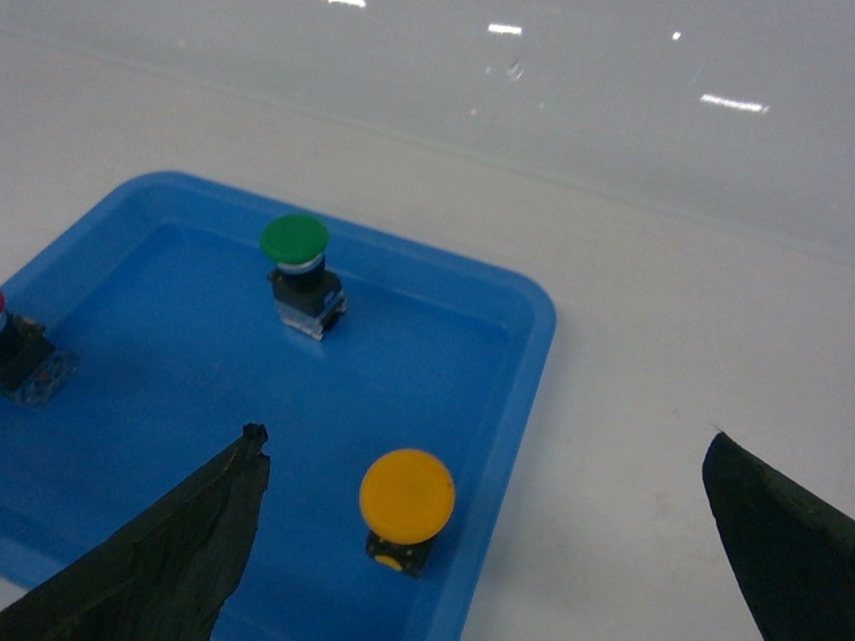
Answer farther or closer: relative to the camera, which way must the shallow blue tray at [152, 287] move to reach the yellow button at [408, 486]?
Closer.

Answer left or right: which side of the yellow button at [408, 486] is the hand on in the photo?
Right.

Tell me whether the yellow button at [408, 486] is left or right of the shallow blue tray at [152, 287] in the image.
Right.

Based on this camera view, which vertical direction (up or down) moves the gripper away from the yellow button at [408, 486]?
Up.

